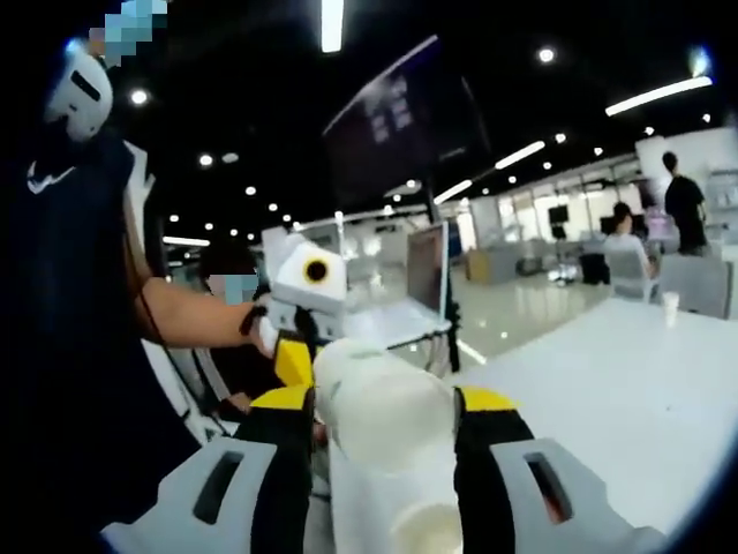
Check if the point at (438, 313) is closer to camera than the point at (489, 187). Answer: yep
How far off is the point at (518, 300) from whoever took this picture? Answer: 3.62 meters
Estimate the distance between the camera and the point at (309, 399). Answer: 0.09 meters
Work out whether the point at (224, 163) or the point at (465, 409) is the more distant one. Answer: the point at (224, 163)
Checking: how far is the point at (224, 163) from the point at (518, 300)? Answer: 4.91 meters
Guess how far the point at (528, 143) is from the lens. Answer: 3.23 meters
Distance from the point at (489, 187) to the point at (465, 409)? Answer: 6.03 meters
